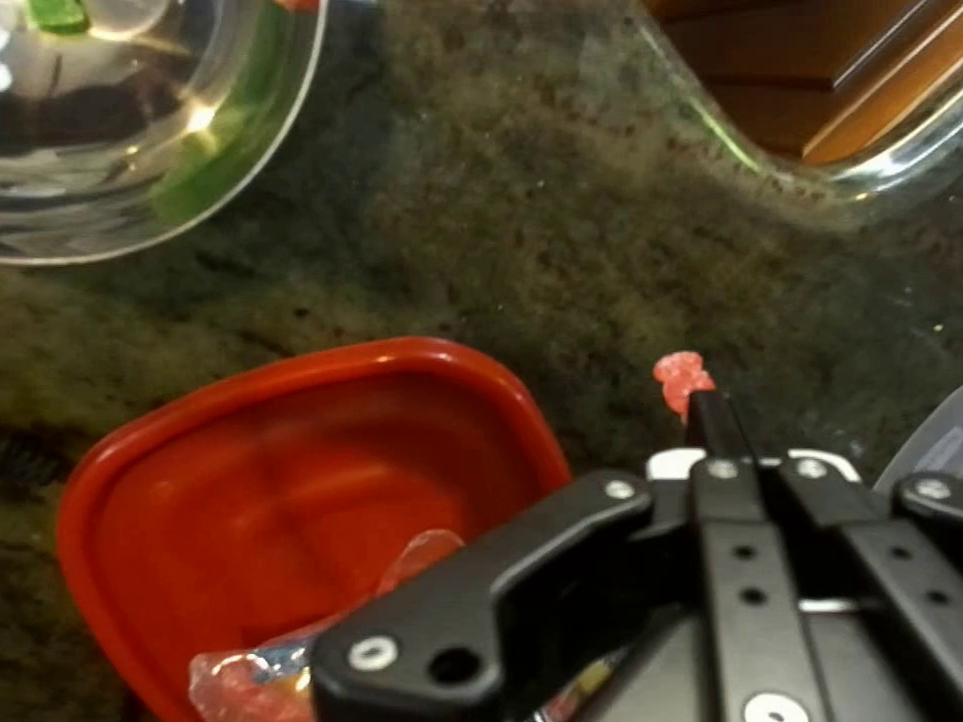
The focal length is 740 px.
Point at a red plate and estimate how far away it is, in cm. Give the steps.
Position in the image: (419, 362)
Edges: (85, 621), (491, 359)
Size in pixels = sqrt((491 - 85)^2 + (621 - 359)^2) = 483 px
Real size: about 14.9 cm
Distance from the camera = focal length * real size / size in pixels = 740 * 14.9 / 483 = 22.8 cm
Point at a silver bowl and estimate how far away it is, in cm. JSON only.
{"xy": [279, 131], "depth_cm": 14.9}
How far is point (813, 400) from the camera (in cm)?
27.0
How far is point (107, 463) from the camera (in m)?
0.211
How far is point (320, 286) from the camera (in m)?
0.221
